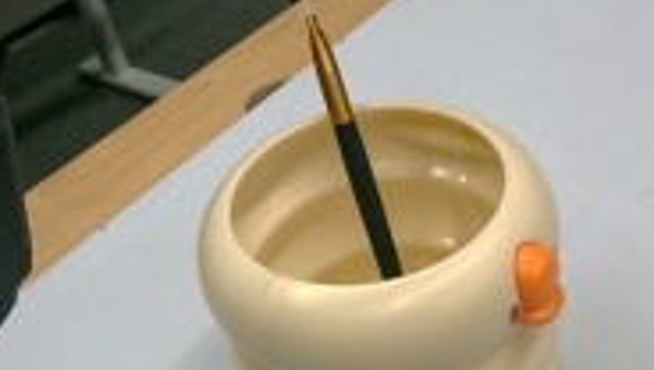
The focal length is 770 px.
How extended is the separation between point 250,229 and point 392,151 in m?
0.06

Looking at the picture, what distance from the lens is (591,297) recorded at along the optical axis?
0.980 feet

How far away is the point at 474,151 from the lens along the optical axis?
0.24 meters

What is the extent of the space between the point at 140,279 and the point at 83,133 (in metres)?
1.51

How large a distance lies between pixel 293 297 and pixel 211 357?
0.13 metres

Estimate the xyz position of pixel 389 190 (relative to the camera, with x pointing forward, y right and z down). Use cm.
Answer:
(27.2, 2.2, 0.2)

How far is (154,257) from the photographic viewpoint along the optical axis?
1.208 ft

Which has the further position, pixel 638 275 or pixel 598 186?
pixel 598 186

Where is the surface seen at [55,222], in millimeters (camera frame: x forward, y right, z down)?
(440, -154, 21)

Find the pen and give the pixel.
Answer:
[353, 161]

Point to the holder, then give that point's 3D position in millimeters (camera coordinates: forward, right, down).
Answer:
[382, 350], at (190, 14, 40)

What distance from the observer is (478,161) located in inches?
9.56

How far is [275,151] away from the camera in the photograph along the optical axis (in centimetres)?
25.1

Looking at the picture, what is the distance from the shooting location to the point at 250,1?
2185 millimetres

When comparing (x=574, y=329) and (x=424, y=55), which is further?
(x=424, y=55)

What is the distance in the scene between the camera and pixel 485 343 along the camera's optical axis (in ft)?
0.64

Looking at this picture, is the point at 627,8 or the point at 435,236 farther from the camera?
the point at 627,8

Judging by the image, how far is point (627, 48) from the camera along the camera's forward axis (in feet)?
1.41

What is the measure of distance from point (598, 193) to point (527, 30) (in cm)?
15.7
